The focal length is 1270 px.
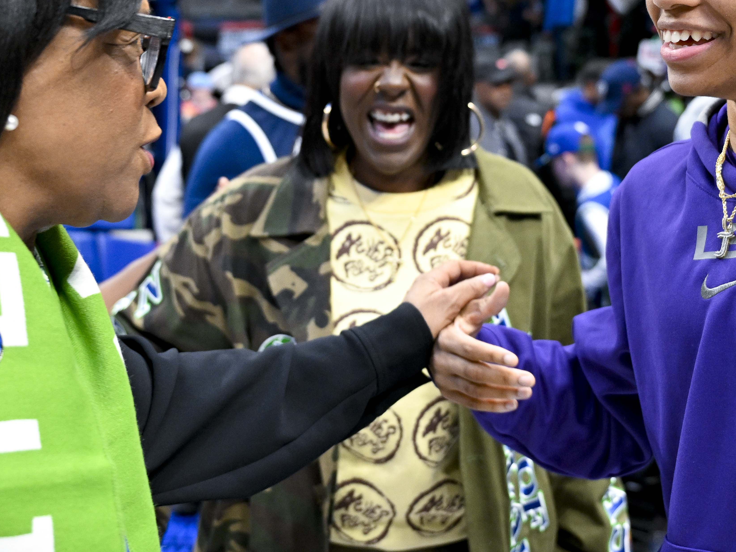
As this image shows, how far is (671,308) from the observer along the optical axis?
1747 millimetres

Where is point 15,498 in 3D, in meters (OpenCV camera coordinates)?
(-0.34, 0.21, 1.23)

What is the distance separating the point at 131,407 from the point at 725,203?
841mm

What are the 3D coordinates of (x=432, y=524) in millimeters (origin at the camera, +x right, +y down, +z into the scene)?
(126, 480, 2513)

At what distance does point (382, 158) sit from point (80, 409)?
143cm

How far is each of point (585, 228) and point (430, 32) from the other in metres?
2.70

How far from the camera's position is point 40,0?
131 centimetres

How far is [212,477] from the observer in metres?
1.81

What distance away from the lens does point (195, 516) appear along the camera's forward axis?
18.0 feet

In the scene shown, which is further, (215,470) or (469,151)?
(469,151)

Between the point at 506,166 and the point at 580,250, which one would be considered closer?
the point at 506,166

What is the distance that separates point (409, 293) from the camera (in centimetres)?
209

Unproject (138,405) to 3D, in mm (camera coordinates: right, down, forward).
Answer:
(-312, 174, 1743)

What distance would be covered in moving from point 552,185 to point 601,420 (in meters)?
5.37

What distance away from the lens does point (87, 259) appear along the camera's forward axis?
20.2 feet

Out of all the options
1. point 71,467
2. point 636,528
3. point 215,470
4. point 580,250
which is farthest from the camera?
point 580,250

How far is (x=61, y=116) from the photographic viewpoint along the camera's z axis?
138cm

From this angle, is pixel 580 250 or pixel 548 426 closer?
pixel 548 426

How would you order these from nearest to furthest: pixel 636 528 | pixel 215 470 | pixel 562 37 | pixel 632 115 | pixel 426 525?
pixel 215 470, pixel 426 525, pixel 636 528, pixel 632 115, pixel 562 37

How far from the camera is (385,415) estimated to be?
2.55 m

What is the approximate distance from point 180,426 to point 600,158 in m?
6.82

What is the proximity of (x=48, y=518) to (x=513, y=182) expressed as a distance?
1.70 meters

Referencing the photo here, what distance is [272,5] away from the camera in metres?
4.15
